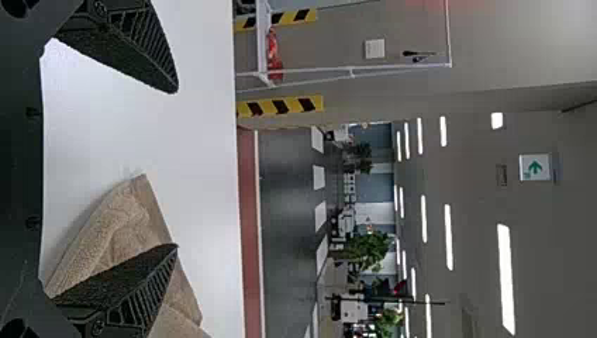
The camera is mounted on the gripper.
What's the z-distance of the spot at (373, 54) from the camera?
200.5cm.
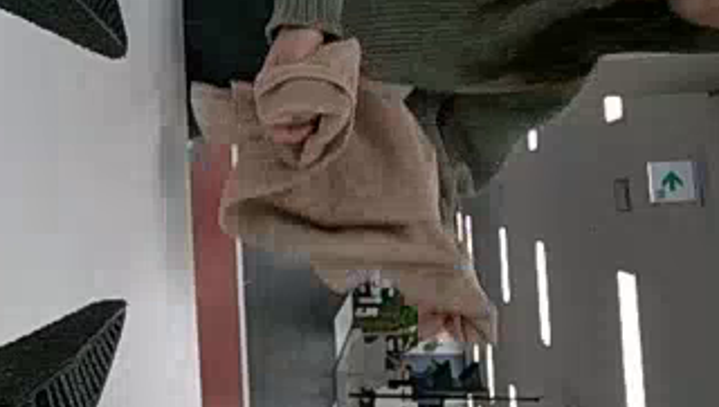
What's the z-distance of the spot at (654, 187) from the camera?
283.5cm.
